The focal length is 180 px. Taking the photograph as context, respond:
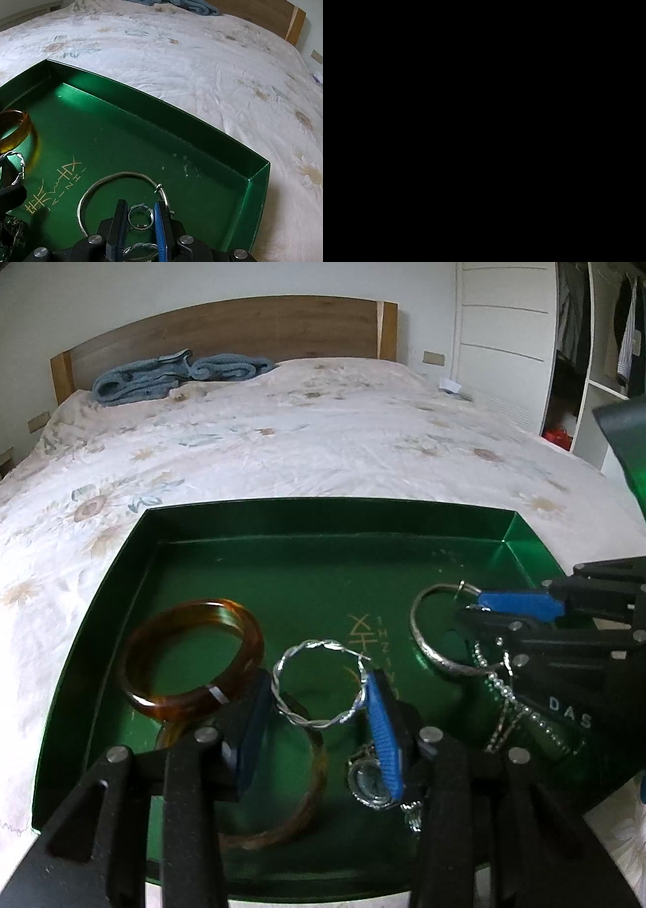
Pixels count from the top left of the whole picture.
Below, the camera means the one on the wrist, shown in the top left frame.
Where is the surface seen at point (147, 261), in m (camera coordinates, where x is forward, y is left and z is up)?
(0.094, 0.007, -0.084)

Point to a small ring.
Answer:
(139,208)

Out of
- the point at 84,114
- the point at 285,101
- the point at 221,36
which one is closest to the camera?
the point at 84,114

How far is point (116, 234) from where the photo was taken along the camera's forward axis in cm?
7.5

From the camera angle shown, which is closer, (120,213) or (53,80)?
(120,213)

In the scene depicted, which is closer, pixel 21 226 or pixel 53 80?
pixel 21 226

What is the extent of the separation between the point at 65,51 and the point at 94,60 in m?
0.098

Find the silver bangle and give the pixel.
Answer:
(122,175)

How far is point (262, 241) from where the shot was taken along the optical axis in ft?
0.361

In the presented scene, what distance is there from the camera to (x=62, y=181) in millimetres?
122

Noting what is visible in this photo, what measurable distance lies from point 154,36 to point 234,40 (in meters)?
0.481

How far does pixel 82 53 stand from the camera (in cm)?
30.3

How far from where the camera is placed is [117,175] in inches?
5.36

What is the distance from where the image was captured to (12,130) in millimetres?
147

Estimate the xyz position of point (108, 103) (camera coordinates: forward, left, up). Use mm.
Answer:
(194, 58, 32)

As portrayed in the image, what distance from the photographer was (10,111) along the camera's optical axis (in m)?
0.149

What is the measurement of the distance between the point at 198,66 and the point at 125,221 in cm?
30.5

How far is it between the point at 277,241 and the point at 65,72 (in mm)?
300

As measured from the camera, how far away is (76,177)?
128mm
